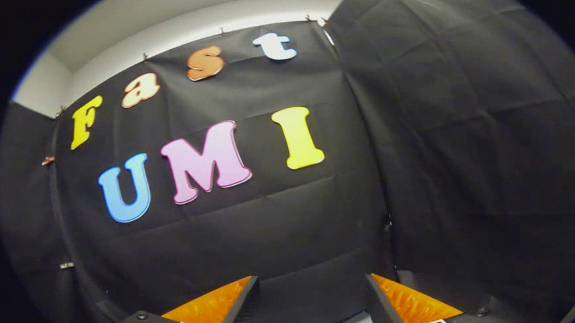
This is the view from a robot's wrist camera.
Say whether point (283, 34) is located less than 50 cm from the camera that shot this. no
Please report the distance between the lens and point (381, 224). 84.7 cm
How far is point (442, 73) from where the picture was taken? 54.2 cm
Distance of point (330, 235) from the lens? 79.2 cm
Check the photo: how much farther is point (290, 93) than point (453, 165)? 36.7 cm
